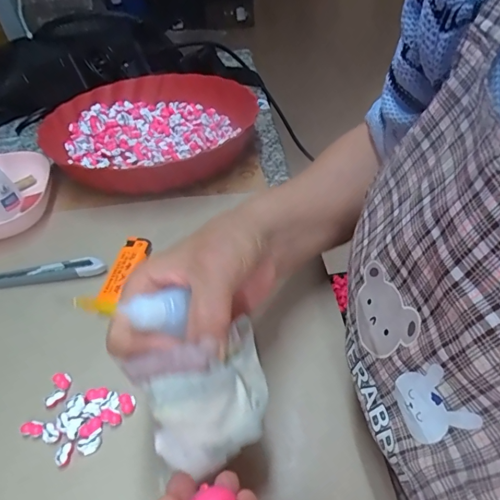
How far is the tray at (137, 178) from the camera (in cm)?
48.4
